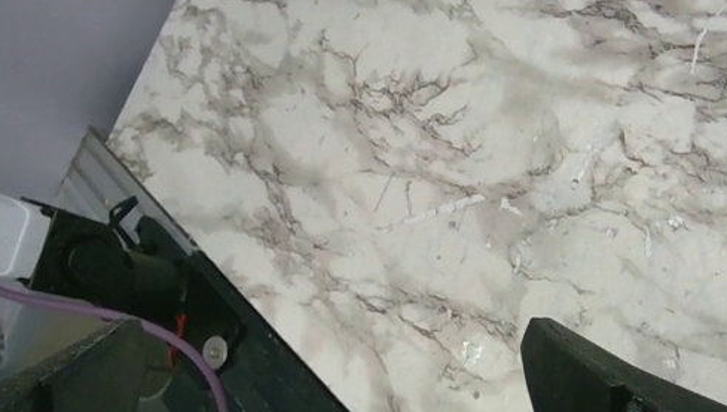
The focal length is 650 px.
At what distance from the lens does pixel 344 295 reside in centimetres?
46.7

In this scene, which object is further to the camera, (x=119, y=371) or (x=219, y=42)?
(x=219, y=42)

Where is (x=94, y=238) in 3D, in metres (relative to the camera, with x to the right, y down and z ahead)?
(-0.202, 0.025, 0.482)

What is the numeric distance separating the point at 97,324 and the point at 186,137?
0.218 meters

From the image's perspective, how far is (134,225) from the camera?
0.663 metres

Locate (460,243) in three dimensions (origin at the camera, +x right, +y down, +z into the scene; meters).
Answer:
(0.062, 0.025, 0.418)

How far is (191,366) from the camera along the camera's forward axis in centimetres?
54.9

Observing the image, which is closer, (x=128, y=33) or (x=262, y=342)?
(x=262, y=342)

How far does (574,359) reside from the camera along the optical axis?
11.6 cm

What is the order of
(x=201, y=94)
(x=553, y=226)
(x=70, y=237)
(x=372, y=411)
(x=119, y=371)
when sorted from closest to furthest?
(x=119, y=371)
(x=553, y=226)
(x=372, y=411)
(x=70, y=237)
(x=201, y=94)

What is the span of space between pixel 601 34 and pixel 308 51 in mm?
252

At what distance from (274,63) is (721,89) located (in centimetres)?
36.6

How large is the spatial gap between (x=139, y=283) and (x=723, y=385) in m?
0.415

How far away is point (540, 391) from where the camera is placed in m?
0.137

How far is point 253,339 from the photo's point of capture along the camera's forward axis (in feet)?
1.689

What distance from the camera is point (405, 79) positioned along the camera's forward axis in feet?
1.583

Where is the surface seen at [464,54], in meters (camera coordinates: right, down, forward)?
(0.070, -0.104, 0.454)

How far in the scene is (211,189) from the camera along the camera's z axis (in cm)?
59.6

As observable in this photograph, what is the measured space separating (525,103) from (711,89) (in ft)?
0.350

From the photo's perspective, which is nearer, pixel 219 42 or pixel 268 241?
pixel 268 241

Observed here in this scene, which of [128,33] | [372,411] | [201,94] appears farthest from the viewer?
[128,33]

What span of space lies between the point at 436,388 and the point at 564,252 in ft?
0.383

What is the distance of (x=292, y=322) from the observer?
49.3 cm
